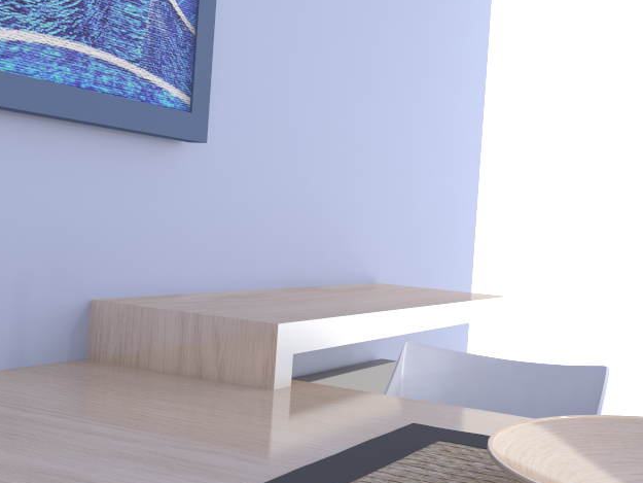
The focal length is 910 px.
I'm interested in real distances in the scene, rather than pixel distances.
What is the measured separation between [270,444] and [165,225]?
3.03 feet

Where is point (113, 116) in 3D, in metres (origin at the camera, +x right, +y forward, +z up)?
(-0.41, 1.84, 0.25)

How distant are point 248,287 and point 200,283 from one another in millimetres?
203

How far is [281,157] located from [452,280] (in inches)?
52.6

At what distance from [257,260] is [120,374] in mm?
728

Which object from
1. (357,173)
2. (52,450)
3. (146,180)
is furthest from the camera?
(357,173)

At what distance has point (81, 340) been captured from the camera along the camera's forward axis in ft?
6.27

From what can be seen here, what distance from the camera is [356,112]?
2.84m

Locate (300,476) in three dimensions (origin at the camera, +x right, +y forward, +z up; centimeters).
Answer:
(-2, 112, -29)

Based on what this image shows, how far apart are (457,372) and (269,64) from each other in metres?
0.99

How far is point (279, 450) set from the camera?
1.26m

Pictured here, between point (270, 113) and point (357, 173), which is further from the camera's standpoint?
point (357, 173)

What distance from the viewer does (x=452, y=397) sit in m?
1.92

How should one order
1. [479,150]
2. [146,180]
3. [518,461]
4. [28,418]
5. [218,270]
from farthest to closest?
[479,150]
[218,270]
[146,180]
[28,418]
[518,461]

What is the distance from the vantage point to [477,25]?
3.66 m

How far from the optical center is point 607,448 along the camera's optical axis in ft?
3.72

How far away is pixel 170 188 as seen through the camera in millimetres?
2114

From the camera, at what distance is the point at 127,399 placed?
1.54 metres

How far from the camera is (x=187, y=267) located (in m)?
2.19

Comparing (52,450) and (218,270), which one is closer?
(52,450)

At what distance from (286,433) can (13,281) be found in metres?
0.69

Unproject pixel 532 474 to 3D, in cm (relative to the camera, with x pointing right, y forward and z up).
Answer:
(23, 98, -25)

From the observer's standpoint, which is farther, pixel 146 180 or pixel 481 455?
pixel 146 180
